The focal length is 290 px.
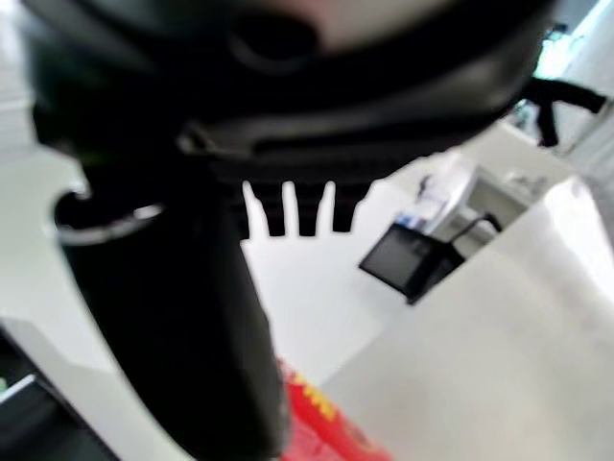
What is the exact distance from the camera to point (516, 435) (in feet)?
0.82

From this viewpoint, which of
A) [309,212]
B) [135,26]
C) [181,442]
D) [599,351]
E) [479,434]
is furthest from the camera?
[479,434]

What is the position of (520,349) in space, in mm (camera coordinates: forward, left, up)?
(326, -241, -122)

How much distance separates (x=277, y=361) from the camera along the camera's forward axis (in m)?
0.07

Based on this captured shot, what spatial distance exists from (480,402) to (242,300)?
1.269ft

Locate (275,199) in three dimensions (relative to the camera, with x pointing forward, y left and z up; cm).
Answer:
(15.4, 1.6, 2.2)

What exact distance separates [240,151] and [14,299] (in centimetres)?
128.4

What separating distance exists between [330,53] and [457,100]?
0.085 ft

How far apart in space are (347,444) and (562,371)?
0.20 metres

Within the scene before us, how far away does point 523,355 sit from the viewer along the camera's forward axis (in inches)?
12.39

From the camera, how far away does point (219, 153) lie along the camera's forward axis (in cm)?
6.2

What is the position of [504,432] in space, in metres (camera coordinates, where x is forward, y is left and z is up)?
(0.265, -0.182, -0.176)

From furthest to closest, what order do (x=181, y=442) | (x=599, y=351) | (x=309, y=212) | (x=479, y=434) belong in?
(x=479, y=434) > (x=599, y=351) > (x=309, y=212) > (x=181, y=442)

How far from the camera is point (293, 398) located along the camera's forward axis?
0.23 meters

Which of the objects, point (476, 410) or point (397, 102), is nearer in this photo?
point (397, 102)

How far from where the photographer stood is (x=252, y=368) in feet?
0.20

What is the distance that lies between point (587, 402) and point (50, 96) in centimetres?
32.2

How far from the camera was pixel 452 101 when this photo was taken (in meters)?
0.05

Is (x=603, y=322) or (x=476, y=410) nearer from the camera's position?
(x=603, y=322)

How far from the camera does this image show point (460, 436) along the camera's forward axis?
323 mm

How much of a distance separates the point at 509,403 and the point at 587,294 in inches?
5.17

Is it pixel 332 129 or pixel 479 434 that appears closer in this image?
pixel 332 129

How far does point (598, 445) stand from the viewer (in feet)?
0.58
